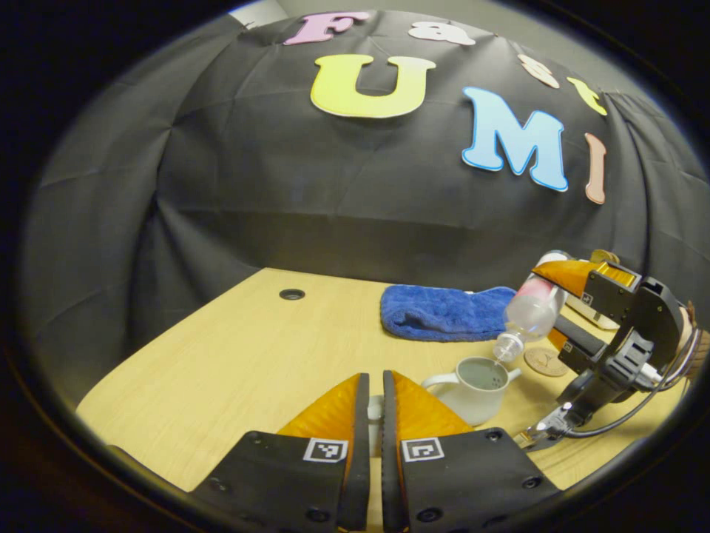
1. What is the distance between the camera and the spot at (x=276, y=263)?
657 mm
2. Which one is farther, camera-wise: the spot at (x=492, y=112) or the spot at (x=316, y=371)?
the spot at (x=492, y=112)
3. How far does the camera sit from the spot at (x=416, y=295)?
493 mm
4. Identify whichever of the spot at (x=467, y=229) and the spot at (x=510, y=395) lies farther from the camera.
the spot at (x=467, y=229)
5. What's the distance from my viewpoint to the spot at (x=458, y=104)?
462 mm
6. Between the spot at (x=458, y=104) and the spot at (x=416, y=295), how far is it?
603 mm
